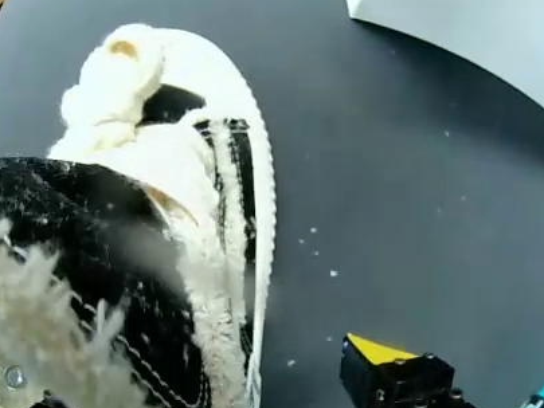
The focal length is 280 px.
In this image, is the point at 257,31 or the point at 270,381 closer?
the point at 270,381

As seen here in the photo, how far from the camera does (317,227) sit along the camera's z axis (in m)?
0.15

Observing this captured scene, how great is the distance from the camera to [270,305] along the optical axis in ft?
0.48

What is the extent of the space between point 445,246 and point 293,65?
0.15 meters

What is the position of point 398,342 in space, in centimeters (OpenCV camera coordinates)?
(8.3, 8.6, 15.4)

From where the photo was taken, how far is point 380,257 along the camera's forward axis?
0.16 m

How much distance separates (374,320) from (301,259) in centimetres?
6.0

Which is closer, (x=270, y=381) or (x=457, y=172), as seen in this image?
(x=270, y=381)

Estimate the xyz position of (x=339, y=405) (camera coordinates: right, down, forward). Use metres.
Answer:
(0.046, 0.128, 0.145)

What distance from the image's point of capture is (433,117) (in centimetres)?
17.3

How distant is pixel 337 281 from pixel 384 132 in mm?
96

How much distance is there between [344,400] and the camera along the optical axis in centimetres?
14.6

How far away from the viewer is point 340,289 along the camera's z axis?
0.15 m

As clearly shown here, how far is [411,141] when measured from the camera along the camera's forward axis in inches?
6.62

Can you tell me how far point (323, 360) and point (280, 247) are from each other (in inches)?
2.88

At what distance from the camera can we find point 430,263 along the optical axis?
16.1 cm

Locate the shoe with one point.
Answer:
(149,259)
